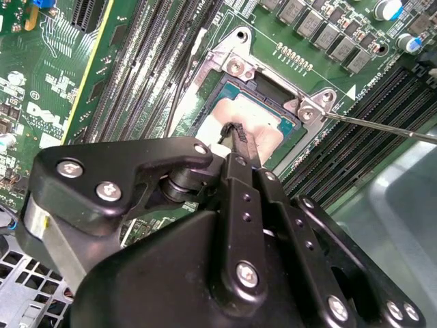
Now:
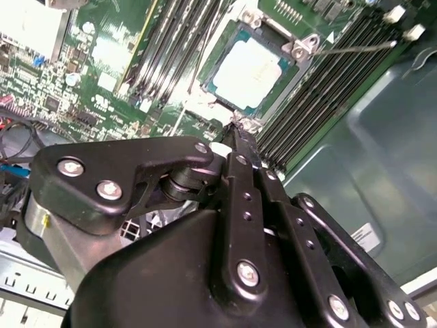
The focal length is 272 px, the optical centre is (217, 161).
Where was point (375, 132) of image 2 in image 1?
[414, 228]
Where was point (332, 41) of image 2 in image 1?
[354, 97]
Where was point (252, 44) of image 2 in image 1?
[243, 102]
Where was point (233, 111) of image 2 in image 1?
hidden
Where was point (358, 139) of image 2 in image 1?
[388, 230]
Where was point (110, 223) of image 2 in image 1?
on the gripper
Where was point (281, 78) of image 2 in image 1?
[283, 142]
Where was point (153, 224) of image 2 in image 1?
hidden
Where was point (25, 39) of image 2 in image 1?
out of view
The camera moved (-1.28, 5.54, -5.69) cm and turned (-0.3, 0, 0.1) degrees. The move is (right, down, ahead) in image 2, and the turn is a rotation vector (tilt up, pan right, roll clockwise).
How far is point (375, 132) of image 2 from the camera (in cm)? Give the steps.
Same point in image 1: (414, 228)
Lens distortion: small
Without the rotation = (414, 228) rotated by (0.3, 0, -0.1) degrees = (414, 226)
Parallax in y = 226 - 132 = 94 px
Pixels from centre = 226 - 161 = 65 px
Depth = (focal length * move down - pixels from centre * move ahead) / parallax = (272 * 5.54 - 65 * (-5.69)) / 94 = (1506.88 - (-369.85)) / 94 = 1876.73 / 94 = 20.0 cm
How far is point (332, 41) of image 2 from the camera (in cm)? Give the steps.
Same point in image 1: (354, 97)
Lens distortion: small
Without the rotation = (354, 97) rotated by (0.3, 0, -0.1) degrees = (354, 95)
Parallax in y = 95 - 41 = 54 px
Pixels from centre = 95 - 161 = -66 px
Depth = (focal length * move down - pixels from centre * move ahead) / parallax = (272 * 5.54 - (-66) * (-5.69)) / 54 = (1506.88 - 375.54) / 54 = 1131.34 / 54 = 21.0 cm
